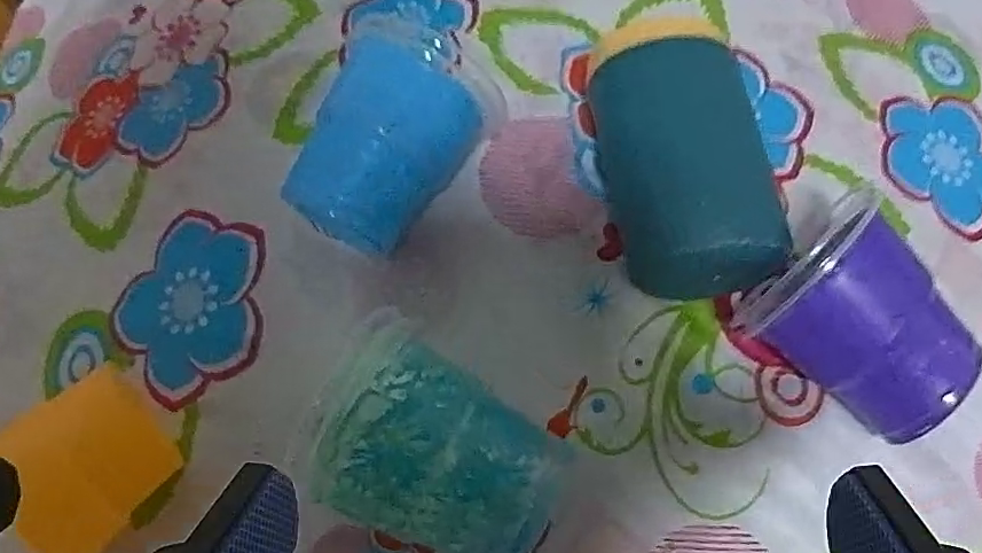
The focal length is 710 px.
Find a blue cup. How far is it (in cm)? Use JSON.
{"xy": [403, 116], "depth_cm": 25.7}
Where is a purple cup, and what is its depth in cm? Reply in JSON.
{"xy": [862, 318], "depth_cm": 21.8}
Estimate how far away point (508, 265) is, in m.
0.294
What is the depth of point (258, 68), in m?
0.345
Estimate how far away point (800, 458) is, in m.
0.258
